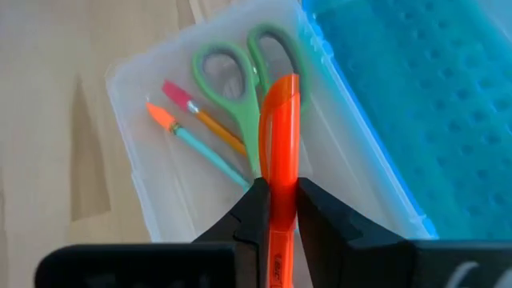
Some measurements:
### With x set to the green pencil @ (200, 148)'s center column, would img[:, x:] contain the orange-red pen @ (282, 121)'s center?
Yes.

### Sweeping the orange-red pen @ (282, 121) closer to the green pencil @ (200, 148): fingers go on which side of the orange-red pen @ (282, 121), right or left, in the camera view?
Right.

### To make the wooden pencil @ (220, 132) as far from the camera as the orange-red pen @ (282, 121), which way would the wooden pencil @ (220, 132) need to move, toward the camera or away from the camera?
Toward the camera.

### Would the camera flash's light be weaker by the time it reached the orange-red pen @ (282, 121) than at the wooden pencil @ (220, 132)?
No.

